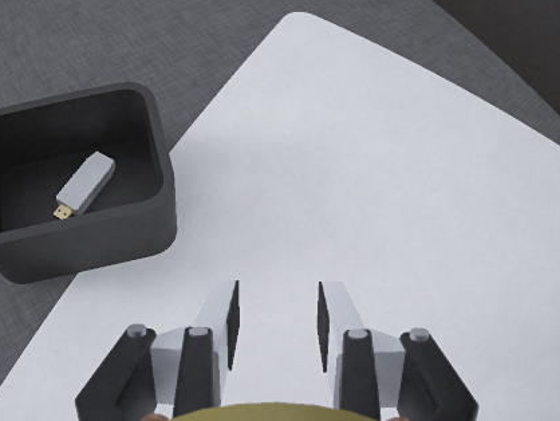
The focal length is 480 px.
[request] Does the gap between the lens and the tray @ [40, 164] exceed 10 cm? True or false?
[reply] true
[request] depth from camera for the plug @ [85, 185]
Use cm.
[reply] 21.6 cm
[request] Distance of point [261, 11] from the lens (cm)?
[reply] 31.4 cm
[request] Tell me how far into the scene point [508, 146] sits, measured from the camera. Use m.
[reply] 0.290 m
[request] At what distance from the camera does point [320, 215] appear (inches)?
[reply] 9.5 in
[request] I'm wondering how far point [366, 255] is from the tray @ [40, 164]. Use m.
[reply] 0.172 m
